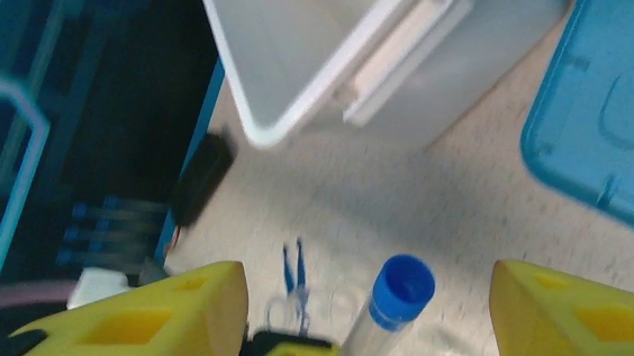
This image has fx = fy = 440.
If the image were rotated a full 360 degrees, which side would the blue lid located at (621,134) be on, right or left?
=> Right
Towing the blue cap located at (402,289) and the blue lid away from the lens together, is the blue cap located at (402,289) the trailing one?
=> Yes
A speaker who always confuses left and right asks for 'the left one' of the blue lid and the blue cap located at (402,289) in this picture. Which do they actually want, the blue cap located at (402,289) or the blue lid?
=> The blue lid
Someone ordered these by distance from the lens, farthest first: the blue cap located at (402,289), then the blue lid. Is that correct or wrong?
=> Wrong
